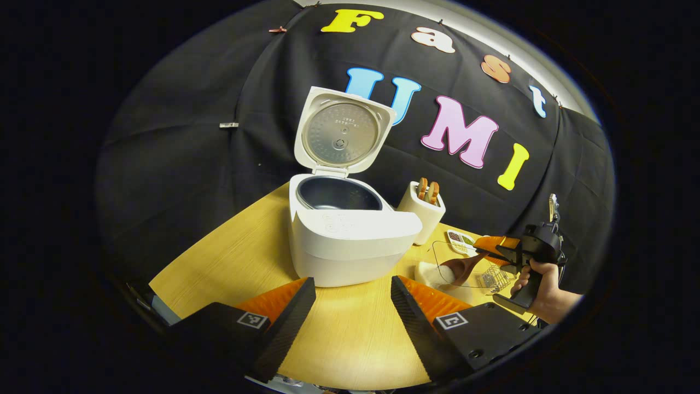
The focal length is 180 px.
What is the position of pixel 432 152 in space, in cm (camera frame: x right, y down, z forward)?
(37.0, -24.7, 69.7)

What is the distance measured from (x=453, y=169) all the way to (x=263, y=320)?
86.9 cm

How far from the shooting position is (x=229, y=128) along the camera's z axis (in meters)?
0.63

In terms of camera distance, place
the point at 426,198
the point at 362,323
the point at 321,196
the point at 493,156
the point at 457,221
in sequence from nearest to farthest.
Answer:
the point at 362,323 < the point at 321,196 < the point at 426,198 < the point at 493,156 < the point at 457,221

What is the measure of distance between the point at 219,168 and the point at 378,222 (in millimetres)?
828

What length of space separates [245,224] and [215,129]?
0.56 m

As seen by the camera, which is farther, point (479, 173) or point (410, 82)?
point (479, 173)

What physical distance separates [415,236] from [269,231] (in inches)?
14.25

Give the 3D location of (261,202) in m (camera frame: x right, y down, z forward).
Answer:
(-0.298, 0.005, 0.534)

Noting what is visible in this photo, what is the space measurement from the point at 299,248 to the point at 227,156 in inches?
30.13

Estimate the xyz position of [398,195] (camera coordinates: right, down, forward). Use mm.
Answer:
(229, -34, 803)

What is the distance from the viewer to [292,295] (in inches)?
4.41

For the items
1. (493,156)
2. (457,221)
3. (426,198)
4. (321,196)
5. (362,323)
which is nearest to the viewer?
(362,323)

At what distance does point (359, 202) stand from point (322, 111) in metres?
0.29

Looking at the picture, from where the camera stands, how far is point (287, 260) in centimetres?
36.1

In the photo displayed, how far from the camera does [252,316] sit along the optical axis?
0.07 meters

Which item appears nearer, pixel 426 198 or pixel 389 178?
pixel 426 198

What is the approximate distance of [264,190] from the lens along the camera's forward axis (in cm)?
85.8

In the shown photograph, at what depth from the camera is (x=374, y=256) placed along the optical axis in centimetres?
27.9

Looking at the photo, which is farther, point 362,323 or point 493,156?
point 493,156

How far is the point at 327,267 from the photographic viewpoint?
0.27 meters

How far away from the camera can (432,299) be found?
0.322 feet

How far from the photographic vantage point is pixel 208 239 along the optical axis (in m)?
0.32
